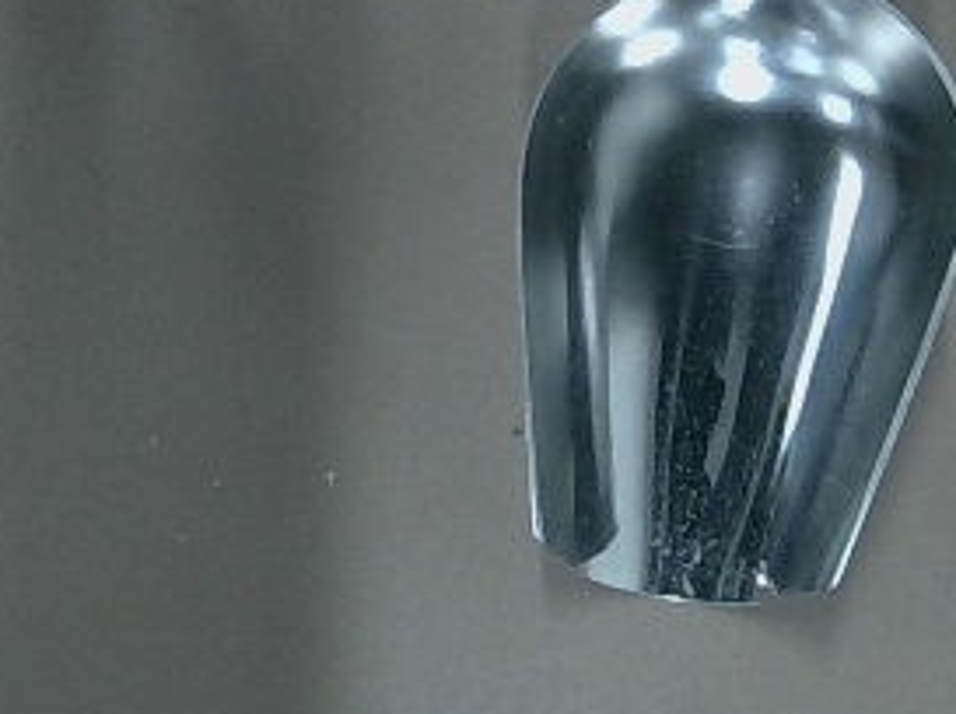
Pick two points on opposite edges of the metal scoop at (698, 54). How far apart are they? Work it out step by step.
True size ≈ 7.7 cm
Endpoints: (569, 54), (933, 54)
Size in pixels = 933 − 569 = 364 px
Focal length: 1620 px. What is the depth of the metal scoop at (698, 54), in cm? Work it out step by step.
Depth = focal length × true size / size in pixels = 1620 × 7.7 / 364 = 34.3 cm
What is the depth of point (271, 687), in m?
0.386
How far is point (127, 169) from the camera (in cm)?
39.1
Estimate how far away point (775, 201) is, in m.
0.362
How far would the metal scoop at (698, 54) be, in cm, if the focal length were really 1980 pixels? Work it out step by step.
Depth = focal length × true size / size in pixels = 1980 × 7.7 / 364 = 41.9 cm
